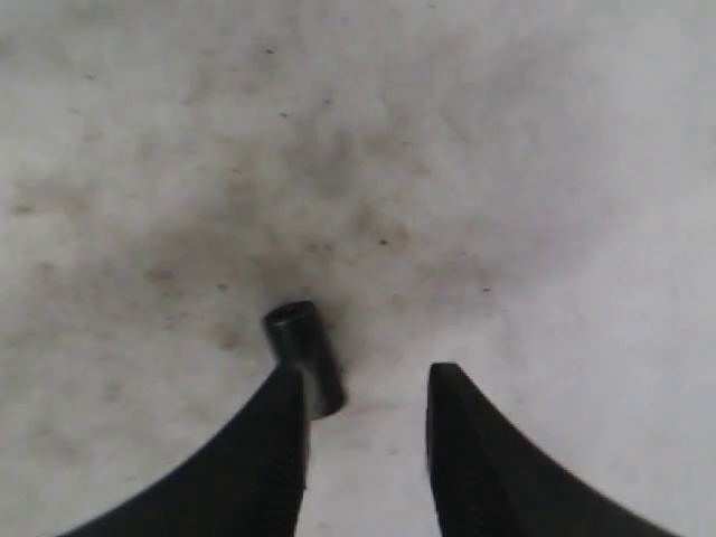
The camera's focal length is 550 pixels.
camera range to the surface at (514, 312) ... 0.20 m
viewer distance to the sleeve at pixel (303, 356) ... 0.17 m
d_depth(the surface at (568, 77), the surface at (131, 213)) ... 0.04 m
